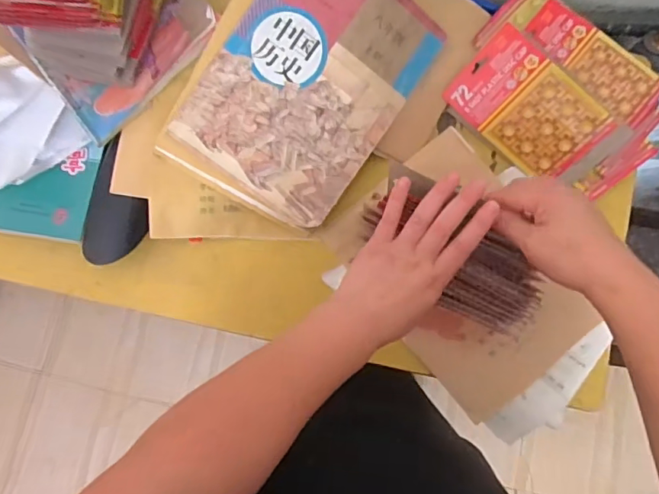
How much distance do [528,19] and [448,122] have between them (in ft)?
0.443

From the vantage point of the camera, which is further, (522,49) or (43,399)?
(43,399)

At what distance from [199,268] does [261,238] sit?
0.251 feet

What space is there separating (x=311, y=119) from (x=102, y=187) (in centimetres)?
23.7

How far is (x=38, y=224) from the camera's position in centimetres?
55.7

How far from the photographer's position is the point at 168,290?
0.566 metres

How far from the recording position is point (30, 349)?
4.404 ft

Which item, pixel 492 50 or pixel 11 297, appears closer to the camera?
pixel 492 50

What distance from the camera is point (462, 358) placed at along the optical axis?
0.532 meters

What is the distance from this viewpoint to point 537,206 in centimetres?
38.3

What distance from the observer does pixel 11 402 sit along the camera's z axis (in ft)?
4.330

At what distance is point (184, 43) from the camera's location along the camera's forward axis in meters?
0.507

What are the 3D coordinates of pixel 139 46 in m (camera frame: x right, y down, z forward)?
(-0.198, -0.211, 0.519)

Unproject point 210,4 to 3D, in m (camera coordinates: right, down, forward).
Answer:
(-0.122, -0.250, 0.507)

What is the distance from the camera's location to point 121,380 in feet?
4.256

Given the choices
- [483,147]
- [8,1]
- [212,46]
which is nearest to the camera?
[8,1]

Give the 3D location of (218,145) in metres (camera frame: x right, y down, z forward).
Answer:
(-0.113, -0.104, 0.509)

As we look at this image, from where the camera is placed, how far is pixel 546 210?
378 millimetres

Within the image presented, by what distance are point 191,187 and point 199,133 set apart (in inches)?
2.31

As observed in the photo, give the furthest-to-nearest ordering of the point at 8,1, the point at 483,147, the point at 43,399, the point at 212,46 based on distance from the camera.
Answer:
the point at 43,399
the point at 483,147
the point at 212,46
the point at 8,1

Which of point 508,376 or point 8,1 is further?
point 508,376

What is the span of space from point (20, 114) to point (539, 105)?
551mm

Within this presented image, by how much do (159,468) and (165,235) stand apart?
32.7cm
